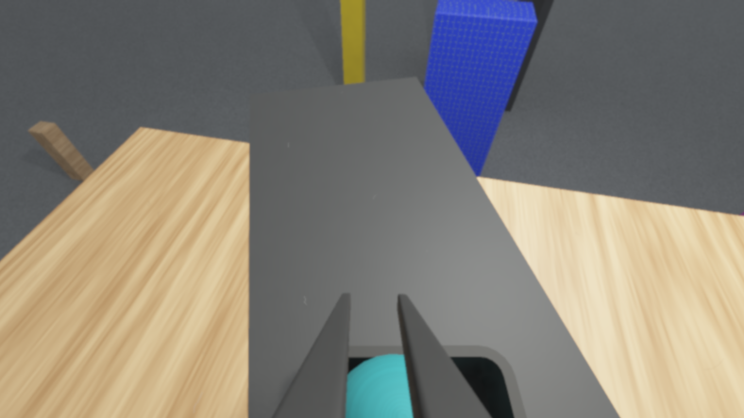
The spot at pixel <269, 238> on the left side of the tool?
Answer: Yes.
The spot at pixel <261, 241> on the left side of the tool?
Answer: Yes.
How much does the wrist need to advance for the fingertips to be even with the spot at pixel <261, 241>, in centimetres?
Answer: 15 centimetres.
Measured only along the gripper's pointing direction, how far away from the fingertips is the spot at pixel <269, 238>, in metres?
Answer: 0.15 metres.
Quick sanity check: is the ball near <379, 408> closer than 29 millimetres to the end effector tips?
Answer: No.
